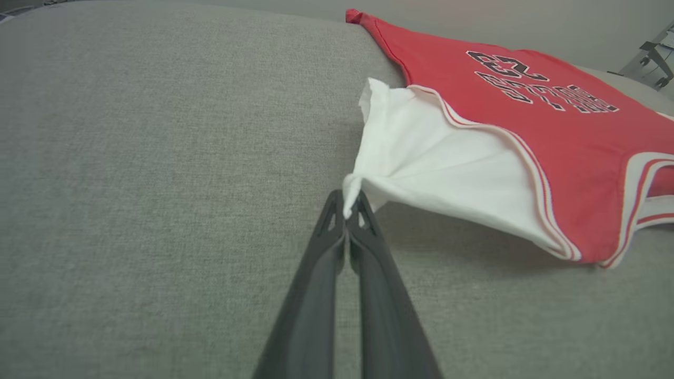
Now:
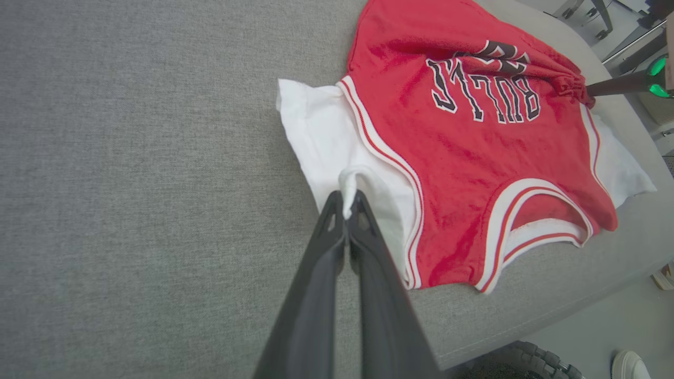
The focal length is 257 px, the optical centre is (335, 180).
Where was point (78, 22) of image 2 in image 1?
[197, 136]
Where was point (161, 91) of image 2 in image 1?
[277, 204]
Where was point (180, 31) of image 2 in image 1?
[291, 139]
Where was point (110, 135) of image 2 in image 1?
[228, 258]
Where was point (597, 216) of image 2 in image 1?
out of view
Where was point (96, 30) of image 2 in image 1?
[214, 143]
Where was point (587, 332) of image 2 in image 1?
out of view
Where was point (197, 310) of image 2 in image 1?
out of view
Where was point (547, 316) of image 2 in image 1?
out of view
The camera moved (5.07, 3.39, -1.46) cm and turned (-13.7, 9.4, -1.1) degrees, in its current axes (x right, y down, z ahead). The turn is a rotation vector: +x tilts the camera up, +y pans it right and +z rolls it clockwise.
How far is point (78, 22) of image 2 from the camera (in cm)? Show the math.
Match in image 1: (197, 136)
Lens distortion: too large to triangulate
Depth ≈ 15.7 cm
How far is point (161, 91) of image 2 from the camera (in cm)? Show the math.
Match in image 1: (277, 204)
Lens distortion: small
Corrected for the turn = (277, 204) rotated by (13.7, -9.4, 1.1) degrees = (230, 140)
Disparity in x = 230 - 161 = 69 px
Pixels from centre = 230 - 335 = -105 px
Depth = (focal length · move right - pixels from centre · move ahead) / disparity = (257 · 5.07 - (-105) · (-1.46)) / 69 = (1302.99 - 153.3) / 69 = 1149.69 / 69 = 16.7 cm
